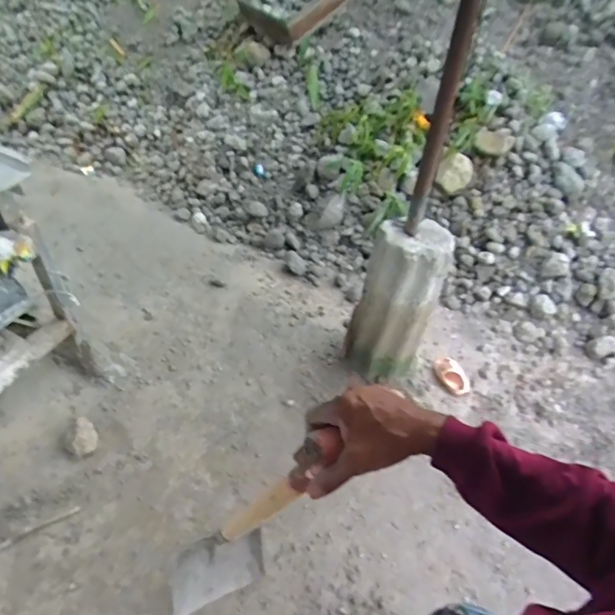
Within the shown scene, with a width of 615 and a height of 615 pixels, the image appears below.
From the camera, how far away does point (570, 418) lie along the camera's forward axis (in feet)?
6.022

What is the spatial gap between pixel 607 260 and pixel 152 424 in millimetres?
2107

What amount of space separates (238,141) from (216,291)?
35.10 inches

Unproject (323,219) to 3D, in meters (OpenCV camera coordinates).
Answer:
(0.076, -0.417, 2.305)

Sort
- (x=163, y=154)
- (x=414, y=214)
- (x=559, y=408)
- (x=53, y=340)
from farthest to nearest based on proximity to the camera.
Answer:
(x=163, y=154), (x=559, y=408), (x=53, y=340), (x=414, y=214)

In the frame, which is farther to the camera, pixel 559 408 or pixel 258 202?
pixel 258 202

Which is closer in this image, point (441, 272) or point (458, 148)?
point (441, 272)

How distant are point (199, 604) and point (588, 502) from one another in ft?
3.775

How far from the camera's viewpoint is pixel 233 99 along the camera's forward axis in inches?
103.17

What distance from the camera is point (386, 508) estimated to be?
1.472 metres

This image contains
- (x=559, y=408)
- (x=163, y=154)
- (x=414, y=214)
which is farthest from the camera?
(x=163, y=154)

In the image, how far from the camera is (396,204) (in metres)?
2.269

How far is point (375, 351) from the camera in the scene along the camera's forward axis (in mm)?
1712

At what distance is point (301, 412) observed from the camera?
1708 mm

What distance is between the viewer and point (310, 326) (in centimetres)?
202.2

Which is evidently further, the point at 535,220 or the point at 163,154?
the point at 163,154

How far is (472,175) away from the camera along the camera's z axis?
226.6 centimetres

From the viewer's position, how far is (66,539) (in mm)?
1363

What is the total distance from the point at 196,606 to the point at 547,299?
5.952 ft

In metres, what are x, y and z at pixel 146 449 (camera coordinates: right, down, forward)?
(-0.518, 0.457, 1.565)

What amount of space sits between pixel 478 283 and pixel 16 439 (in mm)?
1907

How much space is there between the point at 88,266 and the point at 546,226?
208.1cm

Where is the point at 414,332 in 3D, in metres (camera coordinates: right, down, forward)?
(0.358, 0.083, 1.637)
